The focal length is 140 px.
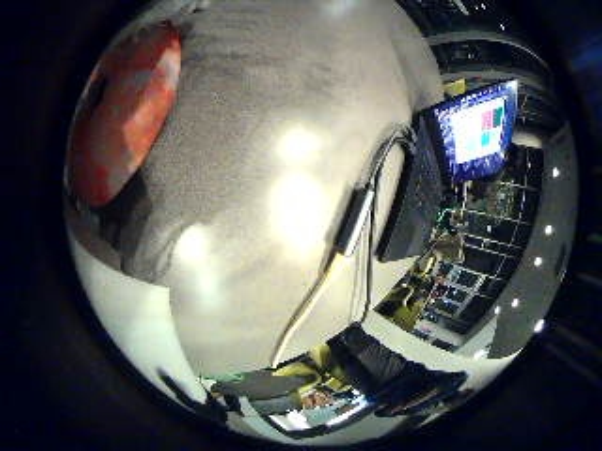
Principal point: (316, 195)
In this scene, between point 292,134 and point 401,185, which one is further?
point 401,185

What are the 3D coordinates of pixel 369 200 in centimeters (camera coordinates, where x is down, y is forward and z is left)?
(1.0, 11.9, -4.4)

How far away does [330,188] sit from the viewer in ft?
0.38

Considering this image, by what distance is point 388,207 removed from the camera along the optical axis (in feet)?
0.59

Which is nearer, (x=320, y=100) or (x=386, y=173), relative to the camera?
(x=320, y=100)

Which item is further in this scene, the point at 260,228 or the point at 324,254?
the point at 324,254

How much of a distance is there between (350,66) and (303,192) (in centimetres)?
13.2

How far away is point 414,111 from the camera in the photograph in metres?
0.21

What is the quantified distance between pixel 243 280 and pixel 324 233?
2.96 inches

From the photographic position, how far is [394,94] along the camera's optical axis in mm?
161

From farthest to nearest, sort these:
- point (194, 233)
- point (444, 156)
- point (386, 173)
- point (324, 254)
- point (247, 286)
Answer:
point (444, 156) → point (386, 173) → point (324, 254) → point (247, 286) → point (194, 233)

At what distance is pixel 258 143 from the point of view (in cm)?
7.9

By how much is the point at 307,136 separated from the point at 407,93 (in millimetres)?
224

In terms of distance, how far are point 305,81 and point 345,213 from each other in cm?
11.6

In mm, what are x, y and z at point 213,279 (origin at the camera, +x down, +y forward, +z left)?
(61, 69, 72)

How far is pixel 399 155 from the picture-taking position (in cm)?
18.3

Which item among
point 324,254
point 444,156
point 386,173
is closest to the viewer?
point 324,254

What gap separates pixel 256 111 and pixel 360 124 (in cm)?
9.5

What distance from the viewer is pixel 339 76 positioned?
10.5cm

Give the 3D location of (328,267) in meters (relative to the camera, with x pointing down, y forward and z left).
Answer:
(0.079, 0.130, -0.009)

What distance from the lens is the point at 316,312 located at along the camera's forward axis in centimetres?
13.2

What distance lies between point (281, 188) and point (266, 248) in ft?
0.14

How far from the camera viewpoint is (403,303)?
150.7 cm
